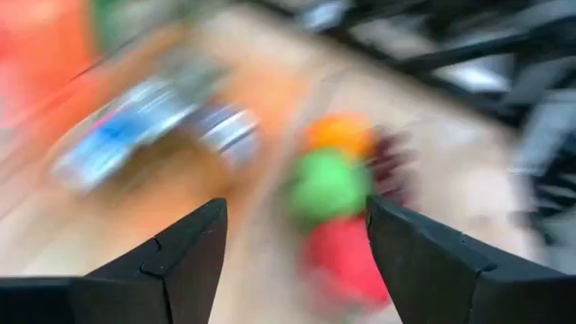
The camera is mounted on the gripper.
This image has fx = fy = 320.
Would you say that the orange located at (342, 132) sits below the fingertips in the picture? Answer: Nope.
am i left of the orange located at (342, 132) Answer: Yep.
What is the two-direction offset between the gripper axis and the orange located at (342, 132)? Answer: 7.8 cm to the right; 4.9 cm down.
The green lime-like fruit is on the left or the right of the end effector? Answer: Right.
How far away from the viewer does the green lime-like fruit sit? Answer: Around 30.4 cm.
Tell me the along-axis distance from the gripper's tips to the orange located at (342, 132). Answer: Around 25.6 cm.
